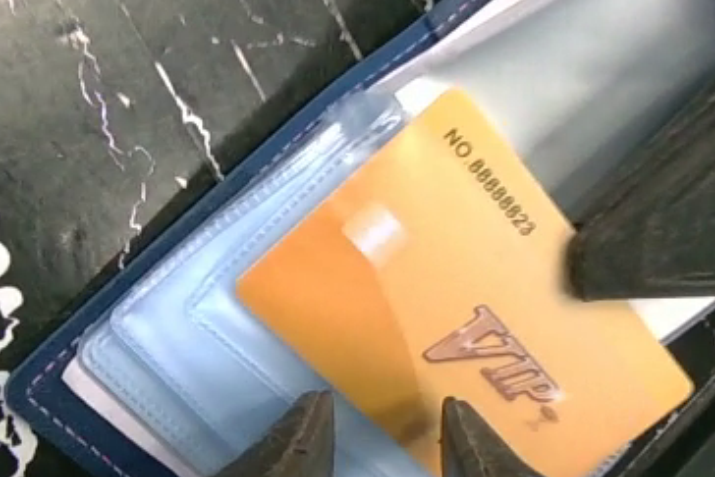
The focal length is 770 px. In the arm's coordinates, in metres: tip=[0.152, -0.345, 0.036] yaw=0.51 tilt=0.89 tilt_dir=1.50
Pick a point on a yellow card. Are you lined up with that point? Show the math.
Yellow card: pixel (419, 289)
Spot straight below the gripper: (379, 411)
Offset right in the image: about 0.004 m
Offset up in the image: about 0.024 m
Image right, in the arm's axes = (cos(yaw), sin(yaw)) = (cos(0.51), sin(0.51)) = (0.873, 0.488)
Image up, in the arm's axes = (-sin(yaw), cos(yaw)) = (-0.488, 0.873)
Move = offset right * image right + offset up * image up = 0.004 * (0.873, 0.488) + 0.024 * (-0.488, 0.873) = (-0.008, 0.023) m
Target = tip + move = (0.152, -0.345) + (-0.008, 0.023) = (0.144, -0.322) m
Distance to move = sqrt((-0.008)^2 + 0.023^2) = 0.024 m
Lined up (within 0.02 m)? 0.024 >= 0.02, so no
